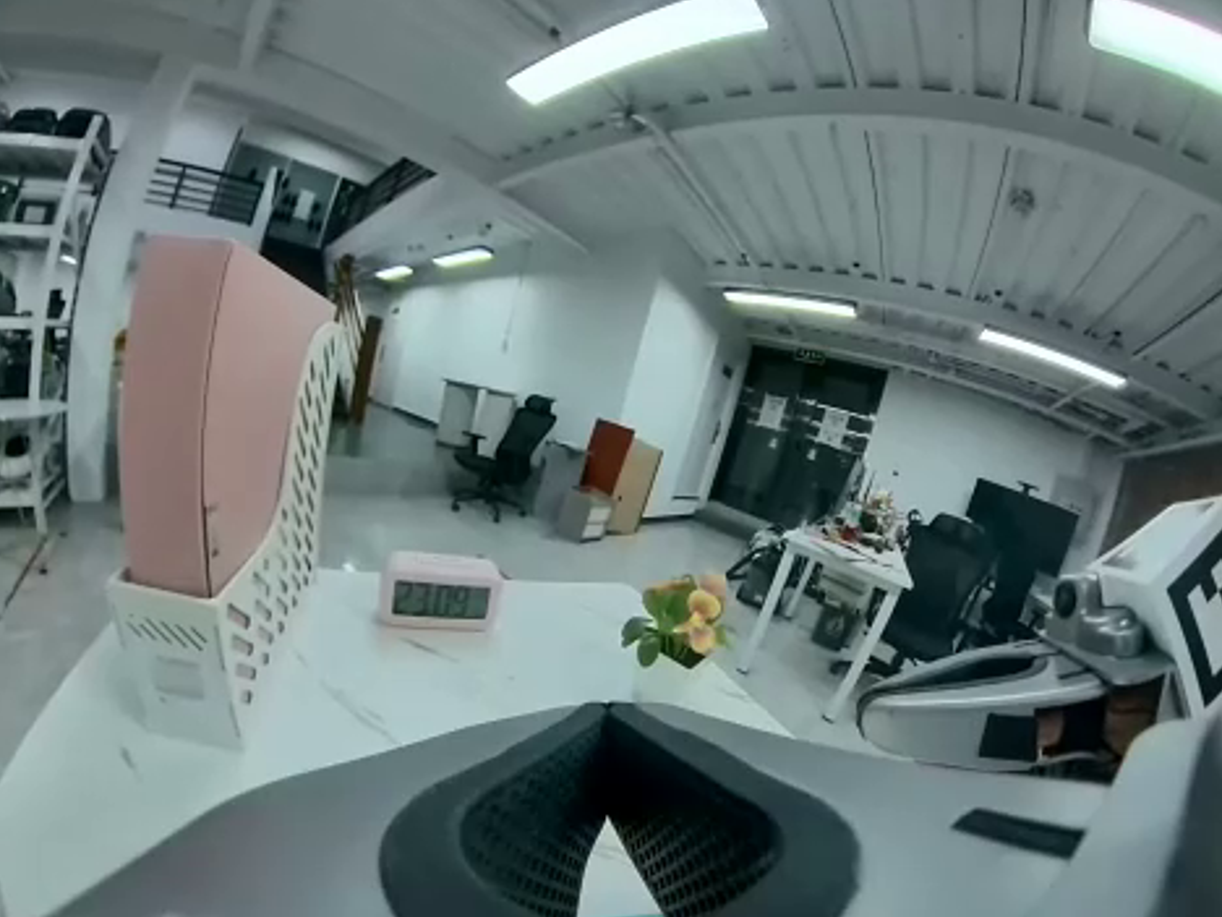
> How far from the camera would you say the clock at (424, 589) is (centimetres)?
Roughly 40.5 centimetres.
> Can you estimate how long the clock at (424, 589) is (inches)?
That's around 5.1 inches.
